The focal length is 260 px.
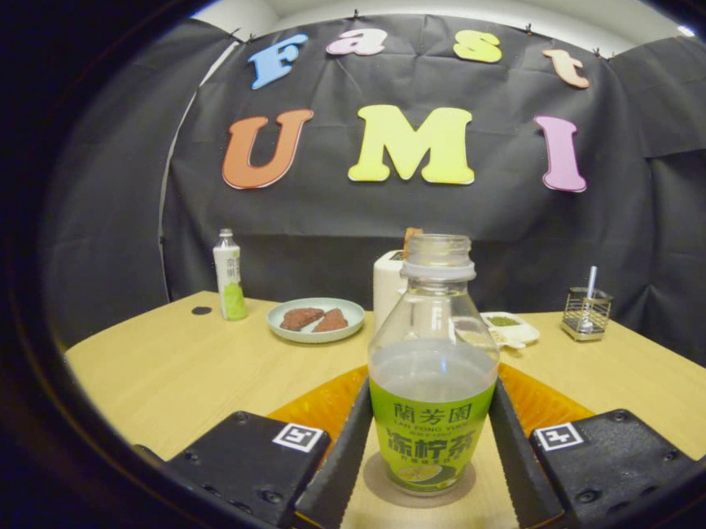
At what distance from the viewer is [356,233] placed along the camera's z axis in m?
0.666

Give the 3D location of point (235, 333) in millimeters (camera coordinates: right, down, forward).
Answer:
(-244, 151, 469)

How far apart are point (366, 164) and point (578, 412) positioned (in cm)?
71.1

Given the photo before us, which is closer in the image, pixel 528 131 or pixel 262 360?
pixel 262 360

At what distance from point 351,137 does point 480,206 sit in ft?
1.384

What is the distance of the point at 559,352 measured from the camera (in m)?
0.319

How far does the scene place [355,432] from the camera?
0.285ft

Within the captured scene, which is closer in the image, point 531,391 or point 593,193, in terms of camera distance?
point 531,391

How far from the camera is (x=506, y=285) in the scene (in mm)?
602

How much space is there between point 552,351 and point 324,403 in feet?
1.400

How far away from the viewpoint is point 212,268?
775mm

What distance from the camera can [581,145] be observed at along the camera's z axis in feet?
1.619

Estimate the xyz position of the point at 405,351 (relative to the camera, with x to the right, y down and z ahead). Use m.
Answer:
(0.020, 0.041, 0.101)

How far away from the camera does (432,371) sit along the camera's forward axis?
3.62 inches

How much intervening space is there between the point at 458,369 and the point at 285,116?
89.6cm

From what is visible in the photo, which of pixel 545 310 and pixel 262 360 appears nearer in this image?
pixel 262 360

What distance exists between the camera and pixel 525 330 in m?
0.411
